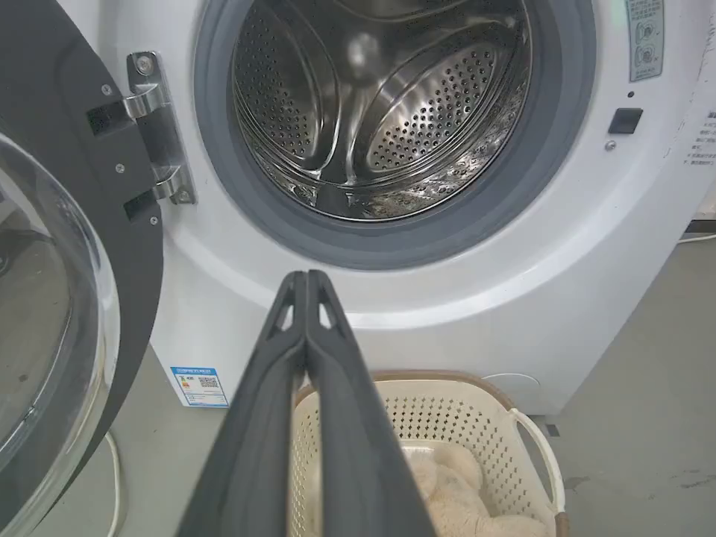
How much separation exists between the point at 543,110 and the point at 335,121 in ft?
0.675

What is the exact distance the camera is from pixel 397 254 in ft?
1.368

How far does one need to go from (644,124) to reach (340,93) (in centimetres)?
28.2

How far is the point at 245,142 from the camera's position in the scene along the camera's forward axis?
367 mm

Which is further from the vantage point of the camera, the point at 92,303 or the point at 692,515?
the point at 692,515

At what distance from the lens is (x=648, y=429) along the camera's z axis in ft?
2.059

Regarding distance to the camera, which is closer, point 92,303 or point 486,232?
point 92,303

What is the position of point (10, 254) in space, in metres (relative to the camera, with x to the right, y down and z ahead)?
(-0.229, -0.009, 0.210)

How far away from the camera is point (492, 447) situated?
513 mm

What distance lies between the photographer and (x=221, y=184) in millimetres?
357

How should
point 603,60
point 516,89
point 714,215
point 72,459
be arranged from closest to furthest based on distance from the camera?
point 72,459
point 603,60
point 516,89
point 714,215

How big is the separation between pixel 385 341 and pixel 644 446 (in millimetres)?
473

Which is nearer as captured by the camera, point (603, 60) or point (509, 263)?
point (603, 60)

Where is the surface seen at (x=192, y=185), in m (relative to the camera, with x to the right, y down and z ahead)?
(-0.169, -0.084, 0.350)

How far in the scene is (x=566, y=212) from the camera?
0.387 m

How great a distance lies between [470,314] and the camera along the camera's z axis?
451 millimetres

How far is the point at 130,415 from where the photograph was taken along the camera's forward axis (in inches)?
23.60

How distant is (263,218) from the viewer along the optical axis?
0.381 m

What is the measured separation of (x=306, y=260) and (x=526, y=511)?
1.257 ft

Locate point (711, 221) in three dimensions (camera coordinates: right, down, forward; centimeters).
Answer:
(92.4, -12.4, 100.6)

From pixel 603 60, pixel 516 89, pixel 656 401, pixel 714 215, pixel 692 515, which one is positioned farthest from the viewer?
pixel 714 215

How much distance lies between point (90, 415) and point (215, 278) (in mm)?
208

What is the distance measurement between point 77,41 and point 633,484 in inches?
32.58
